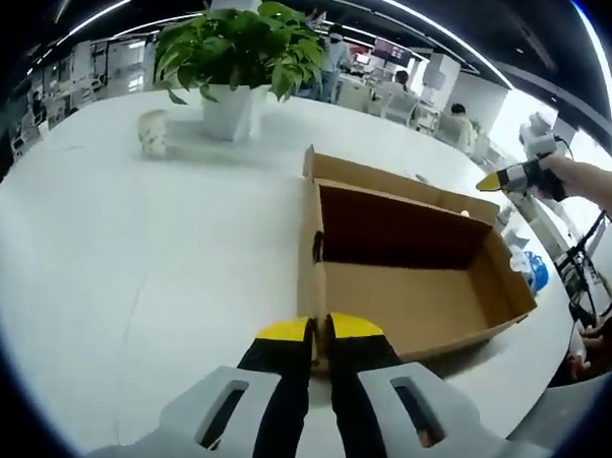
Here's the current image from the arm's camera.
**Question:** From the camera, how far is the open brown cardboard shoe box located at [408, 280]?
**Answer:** 0.250 m

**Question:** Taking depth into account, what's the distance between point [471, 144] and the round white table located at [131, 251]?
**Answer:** 3.198 m

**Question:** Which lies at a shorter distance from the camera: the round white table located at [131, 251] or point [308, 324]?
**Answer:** point [308, 324]

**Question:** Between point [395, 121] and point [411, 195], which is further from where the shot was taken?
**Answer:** point [395, 121]

